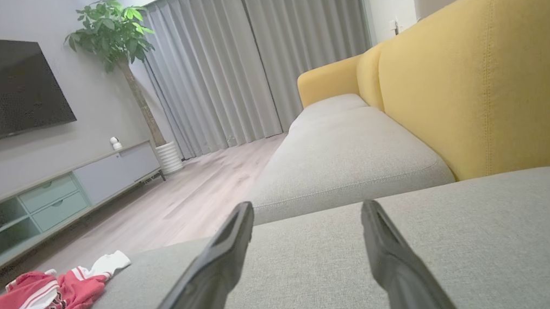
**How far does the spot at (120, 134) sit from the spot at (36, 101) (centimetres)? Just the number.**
92.2

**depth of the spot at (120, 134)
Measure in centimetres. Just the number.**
331.4

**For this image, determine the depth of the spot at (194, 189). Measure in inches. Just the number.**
97.2

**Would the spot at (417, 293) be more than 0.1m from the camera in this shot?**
No.

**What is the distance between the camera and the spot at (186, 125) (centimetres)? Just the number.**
428.7

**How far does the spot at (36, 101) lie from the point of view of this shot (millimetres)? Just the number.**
2446

